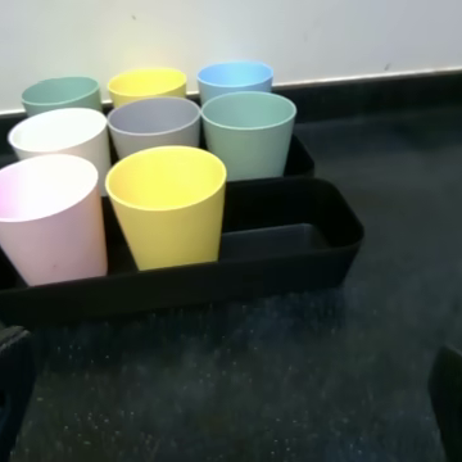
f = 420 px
If the robot clears objects from right to left in the image, which does it pick first, the mint cup located at 249,117 or the yellow cup located at 166,180?
[A] the yellow cup
[B] the mint cup
[B] the mint cup
Suppose a calibration error shifted a marker from the mint cup located at 249,117 to the pink plastic cup located at 35,203. In which direction is the shift, left or right?
[A] left
[B] right
[A] left
Reading across the image the way English is read, which one comes later, the pink plastic cup located at 35,203 or the grey cup located at 155,122?
[A] the pink plastic cup
[B] the grey cup
[B] the grey cup
If the robot kept only the left half of the image, would the grey cup located at 155,122 still be visible?
[A] no
[B] yes
[B] yes
